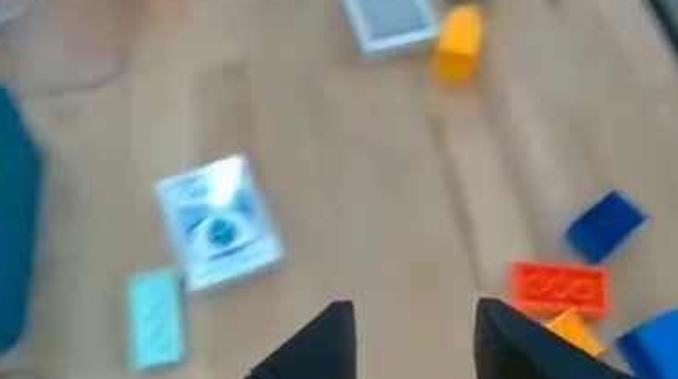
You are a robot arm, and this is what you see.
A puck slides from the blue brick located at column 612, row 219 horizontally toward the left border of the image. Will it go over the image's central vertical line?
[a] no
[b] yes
[b]
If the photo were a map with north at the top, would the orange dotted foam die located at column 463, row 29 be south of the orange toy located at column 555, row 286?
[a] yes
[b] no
[b]
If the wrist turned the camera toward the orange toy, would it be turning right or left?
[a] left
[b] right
[b]
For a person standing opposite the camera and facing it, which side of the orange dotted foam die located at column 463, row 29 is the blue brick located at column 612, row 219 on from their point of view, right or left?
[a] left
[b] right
[a]
